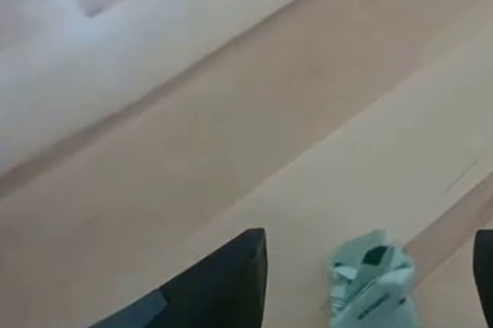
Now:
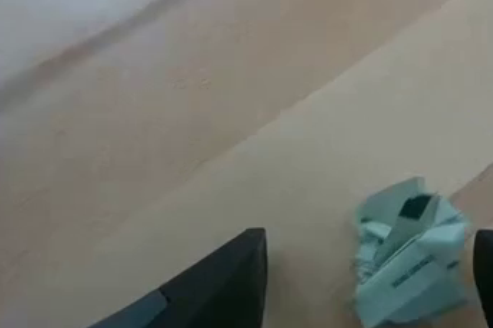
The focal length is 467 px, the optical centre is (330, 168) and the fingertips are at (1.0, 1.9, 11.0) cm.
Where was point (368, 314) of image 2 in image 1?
out of view
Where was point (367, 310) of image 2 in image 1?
out of view
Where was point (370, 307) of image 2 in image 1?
out of view
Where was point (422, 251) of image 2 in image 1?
[380, 290]
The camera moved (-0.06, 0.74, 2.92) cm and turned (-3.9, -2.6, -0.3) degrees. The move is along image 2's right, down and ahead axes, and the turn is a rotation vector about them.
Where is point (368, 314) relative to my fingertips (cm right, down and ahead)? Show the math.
Match in image 1: out of view, so can't triangulate
Depth ≈ 10.5 cm
Right of the camera = (x - centre x) × depth / focal length = (368 - 330) × 10.5 / 467 = 0.9 cm
Down from the camera = (y - centre y) × depth / focal length = (314 - 168) × 10.5 / 467 = 3.3 cm
From the fingertips = (right, down, depth) - fingertips = (0.9, 3.3, 10.5) - (1.0, 1.9, 11.0) = (-0.1, 1.4, -0.5) cm
Would the fingertips close on that exact spot? maybe
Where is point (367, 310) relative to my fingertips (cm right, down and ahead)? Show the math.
Match in image 1: out of view, so can't triangulate
Depth ≈ 10.5 cm
Right of the camera = (x - centre x) × depth / focal length = (367 - 330) × 10.5 / 467 = 0.8 cm
Down from the camera = (y - centre y) × depth / focal length = (310 - 168) × 10.5 / 467 = 3.2 cm
From the fingertips = (right, down, depth) - fingertips = (0.8, 3.2, 10.5) - (1.0, 1.9, 11.0) = (-0.2, 1.3, -0.5) cm
Would the fingertips close on that exact spot? maybe
